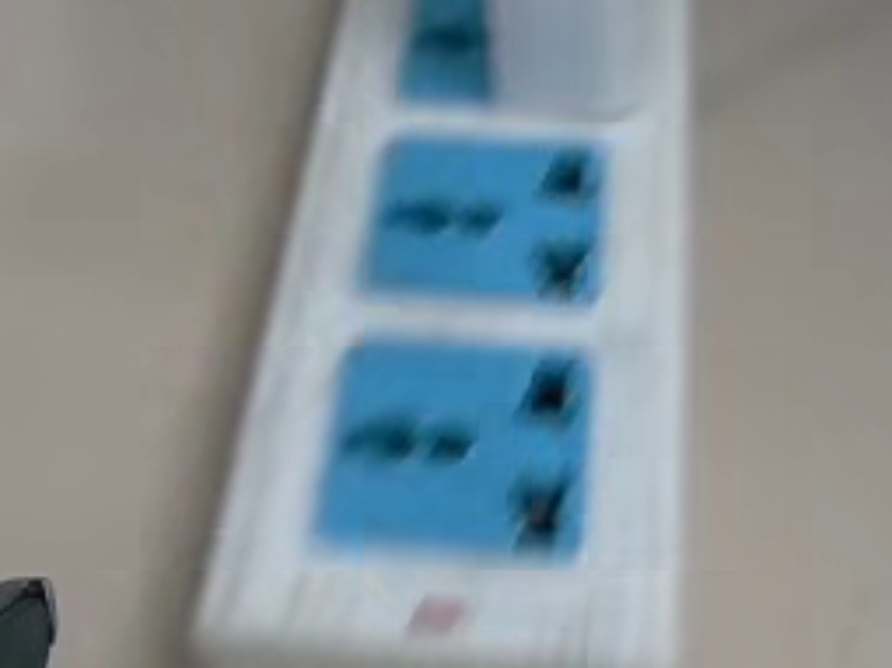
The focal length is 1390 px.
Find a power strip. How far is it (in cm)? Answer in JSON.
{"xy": [446, 568], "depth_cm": 17.9}
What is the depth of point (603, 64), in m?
0.210
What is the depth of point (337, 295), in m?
0.204
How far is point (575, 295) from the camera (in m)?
0.199
